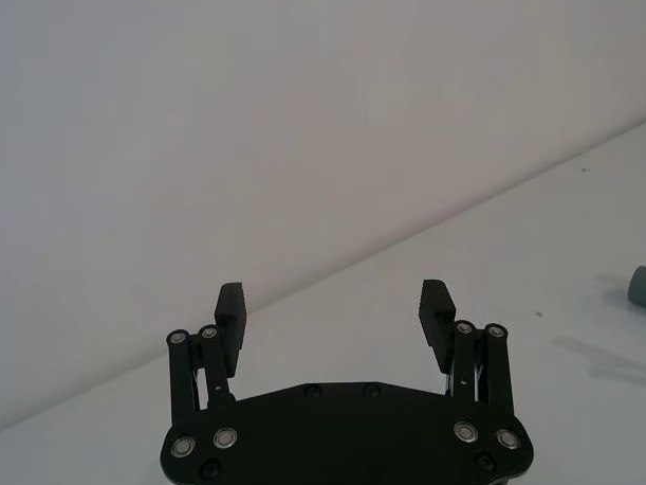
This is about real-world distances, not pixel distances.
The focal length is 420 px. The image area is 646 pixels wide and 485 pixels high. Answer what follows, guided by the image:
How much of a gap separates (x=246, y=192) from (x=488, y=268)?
24.3cm

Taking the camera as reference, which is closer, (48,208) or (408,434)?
(408,434)

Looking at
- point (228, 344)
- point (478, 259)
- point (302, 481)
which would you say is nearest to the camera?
point (302, 481)

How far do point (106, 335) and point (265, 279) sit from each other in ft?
0.521

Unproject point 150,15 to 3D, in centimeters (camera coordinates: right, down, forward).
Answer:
(-12.5, -16.4, 29.8)

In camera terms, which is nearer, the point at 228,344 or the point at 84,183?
the point at 228,344

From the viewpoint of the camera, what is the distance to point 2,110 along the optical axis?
280mm

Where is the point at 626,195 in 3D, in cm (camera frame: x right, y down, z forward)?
(35.8, -5.6, 49.1)

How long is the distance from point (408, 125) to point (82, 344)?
1.258 feet

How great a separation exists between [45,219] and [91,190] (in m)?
0.041

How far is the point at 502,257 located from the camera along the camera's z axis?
0.415 meters

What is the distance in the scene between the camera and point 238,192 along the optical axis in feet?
1.256

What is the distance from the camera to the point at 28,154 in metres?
0.297

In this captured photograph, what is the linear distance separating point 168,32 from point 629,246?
454 millimetres

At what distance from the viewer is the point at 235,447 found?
99 mm

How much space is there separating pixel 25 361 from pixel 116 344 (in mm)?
72

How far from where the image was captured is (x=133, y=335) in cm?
39.0

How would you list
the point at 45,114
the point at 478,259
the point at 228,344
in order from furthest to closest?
the point at 478,259
the point at 45,114
the point at 228,344

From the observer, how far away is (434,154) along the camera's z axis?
1.562 ft

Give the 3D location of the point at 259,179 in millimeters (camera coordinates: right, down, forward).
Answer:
(-59, -59, 388)

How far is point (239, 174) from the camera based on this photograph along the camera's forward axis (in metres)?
0.377

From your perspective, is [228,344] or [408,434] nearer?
[408,434]

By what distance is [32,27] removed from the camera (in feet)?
0.887
